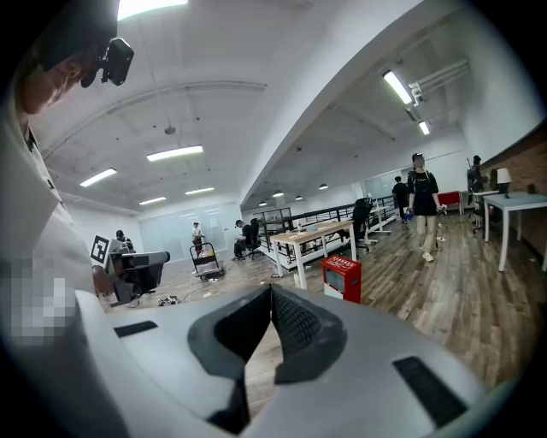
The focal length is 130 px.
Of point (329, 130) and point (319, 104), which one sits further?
point (329, 130)

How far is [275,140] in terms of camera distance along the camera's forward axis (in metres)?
1.918

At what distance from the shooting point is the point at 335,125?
299.9 cm

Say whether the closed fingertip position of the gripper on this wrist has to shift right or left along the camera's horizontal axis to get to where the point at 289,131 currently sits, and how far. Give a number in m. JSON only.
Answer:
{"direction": "right", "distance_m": 0.231}

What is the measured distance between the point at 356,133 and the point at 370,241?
3.607 metres

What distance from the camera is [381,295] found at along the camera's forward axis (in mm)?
1057

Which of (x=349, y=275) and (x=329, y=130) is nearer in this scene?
(x=349, y=275)

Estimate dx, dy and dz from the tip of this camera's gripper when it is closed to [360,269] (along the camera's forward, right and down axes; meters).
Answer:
(0.824, 0.741, 0.338)

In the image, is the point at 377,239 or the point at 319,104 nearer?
the point at 319,104

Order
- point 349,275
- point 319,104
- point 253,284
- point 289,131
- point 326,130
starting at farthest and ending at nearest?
point 326,130, point 253,284, point 289,131, point 319,104, point 349,275

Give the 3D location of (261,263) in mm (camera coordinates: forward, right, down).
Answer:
(3241, -298, 1050)

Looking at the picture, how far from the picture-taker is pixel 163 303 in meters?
1.456

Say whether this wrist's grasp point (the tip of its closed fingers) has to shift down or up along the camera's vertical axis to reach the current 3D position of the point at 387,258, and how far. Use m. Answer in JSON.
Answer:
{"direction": "down", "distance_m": 0.567}

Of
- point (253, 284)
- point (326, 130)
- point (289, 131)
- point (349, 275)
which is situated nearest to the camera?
point (349, 275)

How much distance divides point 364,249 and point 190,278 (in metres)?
4.241

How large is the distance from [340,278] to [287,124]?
1927 millimetres

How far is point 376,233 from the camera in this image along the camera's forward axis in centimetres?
321.6

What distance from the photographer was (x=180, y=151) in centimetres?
216.8

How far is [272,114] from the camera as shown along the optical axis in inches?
70.22

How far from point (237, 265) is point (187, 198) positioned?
412.9cm

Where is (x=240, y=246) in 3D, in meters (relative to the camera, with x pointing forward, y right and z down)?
(3.821, -0.972, 0.742)

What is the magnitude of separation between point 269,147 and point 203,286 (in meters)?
3.001

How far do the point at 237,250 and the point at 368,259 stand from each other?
11.190ft

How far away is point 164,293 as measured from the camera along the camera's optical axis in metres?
2.062

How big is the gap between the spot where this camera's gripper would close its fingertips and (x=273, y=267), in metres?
2.843

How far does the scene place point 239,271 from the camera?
288.6 cm

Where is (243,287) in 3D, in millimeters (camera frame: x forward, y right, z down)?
(2099, -516, 1131)
